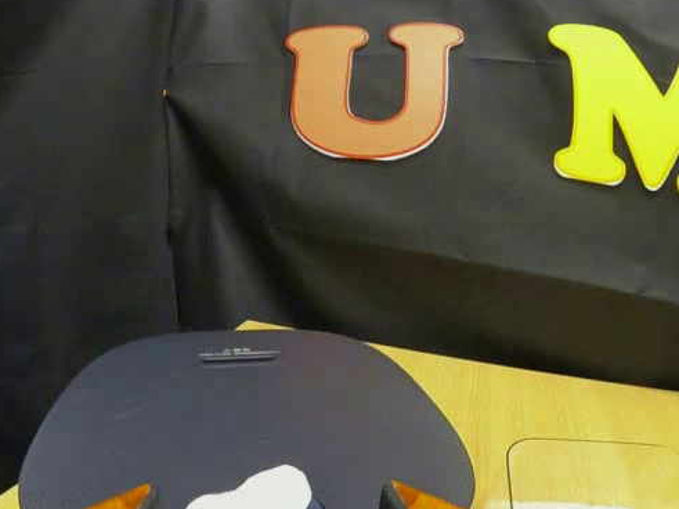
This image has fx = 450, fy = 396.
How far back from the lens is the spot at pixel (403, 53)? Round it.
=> 65 cm
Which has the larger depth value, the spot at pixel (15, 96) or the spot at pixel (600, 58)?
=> the spot at pixel (15, 96)
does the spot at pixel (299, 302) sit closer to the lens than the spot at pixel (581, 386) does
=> no
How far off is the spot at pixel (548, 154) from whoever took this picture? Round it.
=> 57 cm
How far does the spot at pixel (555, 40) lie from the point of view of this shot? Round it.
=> 52 cm
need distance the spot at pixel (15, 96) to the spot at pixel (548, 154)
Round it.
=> 90 cm
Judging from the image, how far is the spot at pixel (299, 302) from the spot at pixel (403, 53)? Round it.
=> 52 cm
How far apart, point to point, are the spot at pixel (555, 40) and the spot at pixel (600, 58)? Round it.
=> 7 cm
